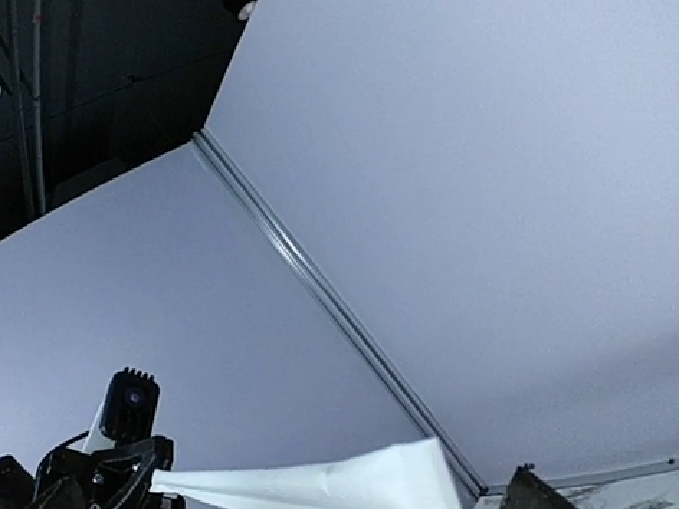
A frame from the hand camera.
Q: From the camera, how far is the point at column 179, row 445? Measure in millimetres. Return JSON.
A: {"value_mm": 737}
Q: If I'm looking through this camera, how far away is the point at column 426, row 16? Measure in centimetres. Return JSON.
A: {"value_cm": 56.9}
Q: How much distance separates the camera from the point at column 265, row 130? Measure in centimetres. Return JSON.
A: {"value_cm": 87.5}
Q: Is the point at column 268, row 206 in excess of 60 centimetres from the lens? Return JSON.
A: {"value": true}
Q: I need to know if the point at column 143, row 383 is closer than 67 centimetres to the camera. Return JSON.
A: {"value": true}
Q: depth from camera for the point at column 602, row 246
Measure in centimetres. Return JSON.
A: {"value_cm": 56.2}
